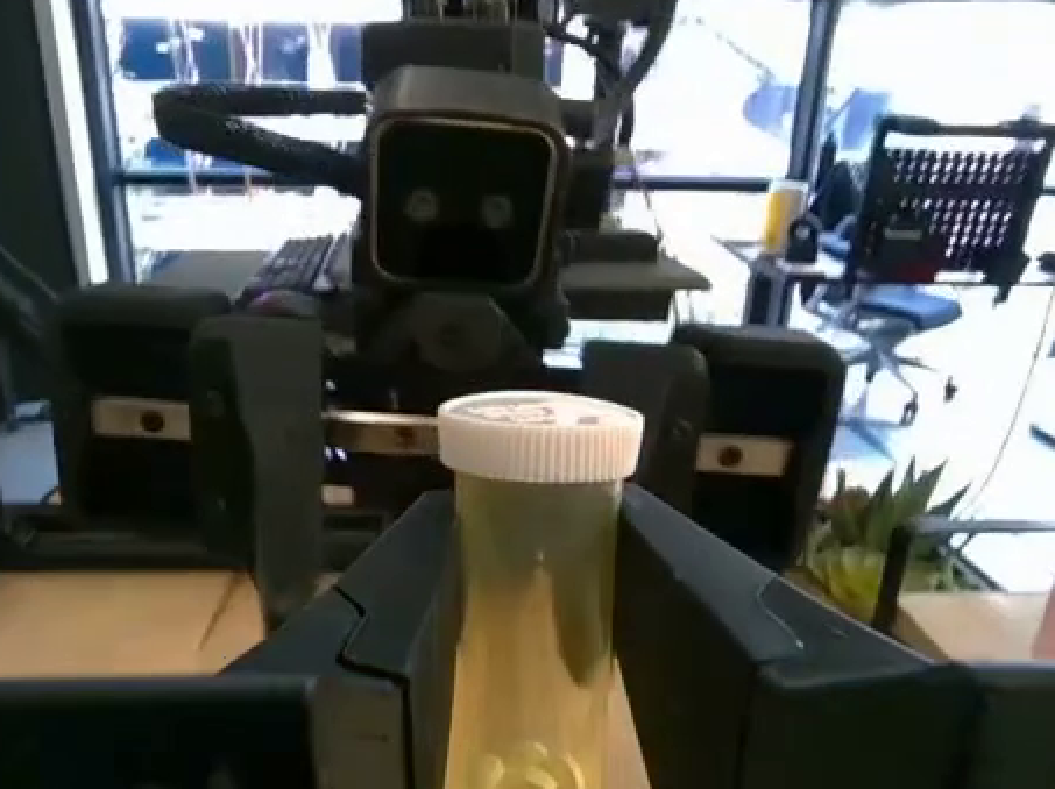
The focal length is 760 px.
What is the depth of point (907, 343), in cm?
341.5
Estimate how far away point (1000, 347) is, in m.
3.398
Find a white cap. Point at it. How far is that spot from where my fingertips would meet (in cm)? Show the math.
Where the fingertips would meet: at (539, 518), depth ≈ 10.9 cm
White cap: at (520, 436), depth ≈ 9.0 cm
Ahead = object depth - fingertip depth = 9.0 - 10.9 = -1.9 cm
Right of the fingertips ≈ -0.4 cm
Down from the fingertips ≈ -1.3 cm
Straight-line distance = √(ahead² + right² + down²) = √((-1.9)² + (-0.4)² + (-1.3)²) = 2.3 cm
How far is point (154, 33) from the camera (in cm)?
315.5
